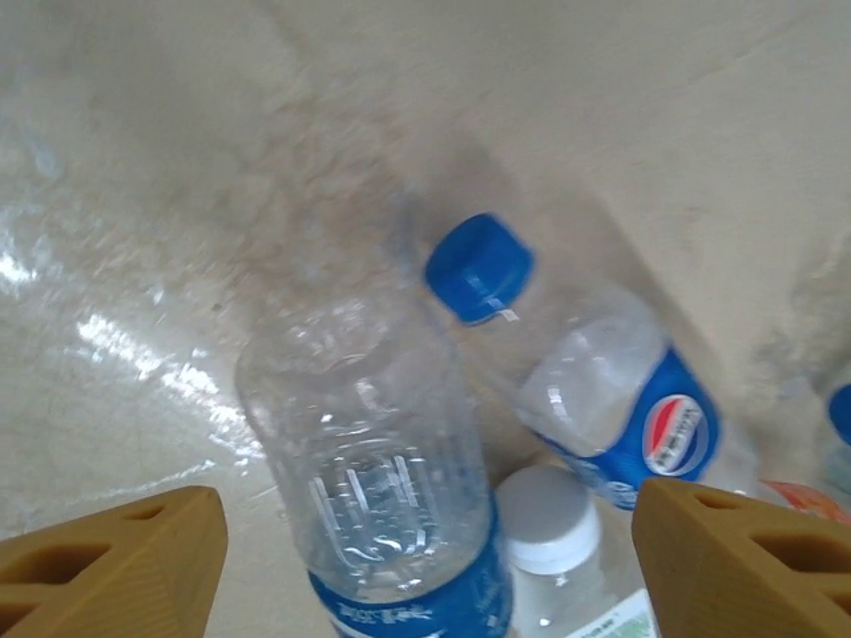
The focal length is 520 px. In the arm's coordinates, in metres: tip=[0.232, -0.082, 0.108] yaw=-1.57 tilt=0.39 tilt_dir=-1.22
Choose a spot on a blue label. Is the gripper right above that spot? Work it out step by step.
Blue label: pixel (423, 610)
Where the gripper would land: (328, 337)
Offset right in the image ≈ 0.012 m
Offset up in the image ≈ -0.064 m
Image right, in the arm's axes = (cos(yaw), sin(yaw)) = (cos(-1.57), sin(-1.57)) = (0.001, -1.000)
Image up, in the arm's axes = (-sin(yaw), cos(yaw)) = (1.000, 0.001)
Move = offset right * image right + offset up * image up = 0.012 * (0.001, -1.000) + (-0.064) * (1.000, 0.001) = (-0.064, -0.012) m
New position = tip + move = (0.232, -0.082) + (-0.064, -0.012) = (0.168, -0.094) m
Length of the move = sqrt((-0.064)^2 + (-0.012)^2) = 0.065 m
Lined up (within 0.02 m)? 0.065 >= 0.02, so no
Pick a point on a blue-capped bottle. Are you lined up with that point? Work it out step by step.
Blue-capped bottle: pixel (599, 391)
Where the gripper would land: (328, 337)
Offset right in the image ≈ 0.074 m
Offset up in the image ≈ -0.011 m
Image right, in the arm's axes = (cos(yaw), sin(yaw)) = (cos(-1.57), sin(-1.57)) = (0.001, -1.000)
Image up, in the arm's axes = (-sin(yaw), cos(yaw)) = (1.000, 0.001)
Move = offset right * image right + offset up * image up = 0.074 * (0.001, -1.000) + (-0.011) * (1.000, 0.001) = (-0.011, -0.074) m
New position = tip + move = (0.232, -0.082) + (-0.011, -0.074) = (0.221, -0.156) m
Length of the move = sqrt((-0.011)^2 + (-0.074)^2) = 0.075 m
Lined up (within 0.02 m)? 0.075 >= 0.02, so no
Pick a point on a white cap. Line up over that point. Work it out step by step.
White cap: pixel (548, 520)
Where the gripper would land: (328, 337)
Offset right in the image ≈ 0.072 m
Offset up in the image ≈ -0.071 m
Image right, in the arm's axes = (cos(yaw), sin(yaw)) = (cos(-1.57), sin(-1.57)) = (0.001, -1.000)
Image up, in the arm's axes = (-sin(yaw), cos(yaw)) = (1.000, 0.001)
Move = offset right * image right + offset up * image up = 0.072 * (0.001, -1.000) + (-0.071) * (1.000, 0.001) = (-0.071, -0.072) m
New position = tip + move = (0.232, -0.082) + (-0.071, -0.072) = (0.161, -0.154) m
Length of the move = sqrt((-0.071)^2 + (-0.072)^2) = 0.101 m
Already lined up (within 0.02 m)? 0.101 >= 0.02, so no
